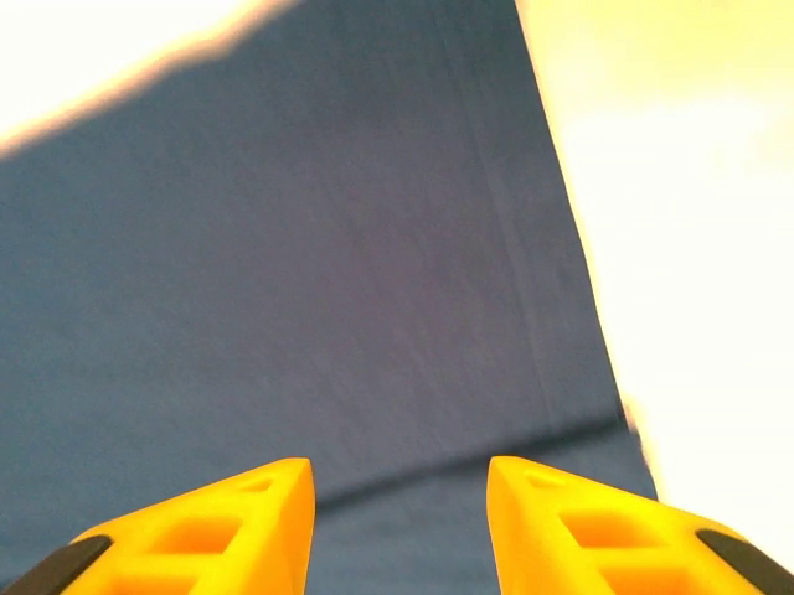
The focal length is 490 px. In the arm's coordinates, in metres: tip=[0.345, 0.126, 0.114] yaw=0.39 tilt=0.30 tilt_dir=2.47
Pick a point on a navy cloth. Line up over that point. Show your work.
Navy cloth: at (307, 251)
Spot straight below the gripper: (435, 339)
Gap right in the picture ~ -0.049 m
Gap up in the picture ~ 0.034 m
Picture right, in the arm's axes = (cos(yaw), sin(yaw)) = (cos(0.39), sin(0.39)) = (0.925, 0.380)
Picture up, in the arm's axes = (-sin(yaw), cos(yaw)) = (-0.380, 0.925)
Move = gap right * picture right + gap up * picture up = -0.049 * (0.925, 0.380) + 0.034 * (-0.380, 0.925) = (-0.058, 0.013) m
Goal = tip + move = (0.345, 0.126) + (-0.058, 0.013) = (0.287, 0.139) m
Length of the move = sqrt((-0.058)**2 + 0.013**2) = 0.059 m
Lined up before the move (within 0.02 m)? 0.059 >= 0.02, so no
